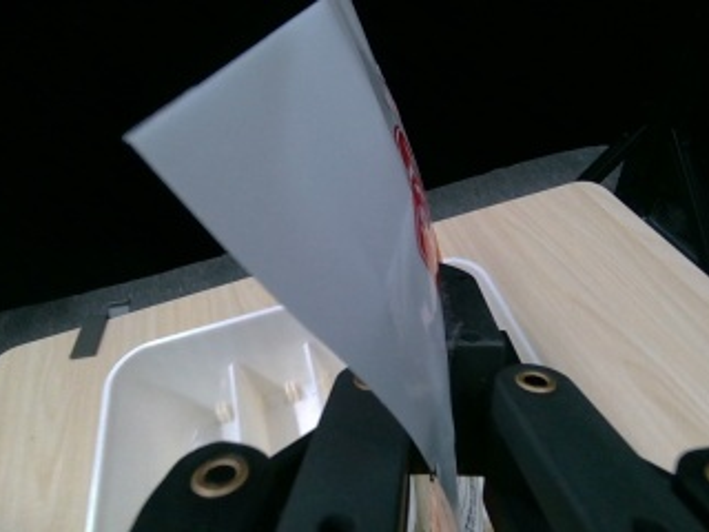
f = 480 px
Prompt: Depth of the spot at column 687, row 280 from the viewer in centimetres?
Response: 39.1 cm.

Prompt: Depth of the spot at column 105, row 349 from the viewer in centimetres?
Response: 42.7 cm.

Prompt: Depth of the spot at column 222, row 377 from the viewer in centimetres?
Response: 33.1 cm.

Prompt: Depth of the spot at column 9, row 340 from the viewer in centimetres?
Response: 128.2 cm.

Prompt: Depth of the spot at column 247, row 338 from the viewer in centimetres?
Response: 31.2 cm.

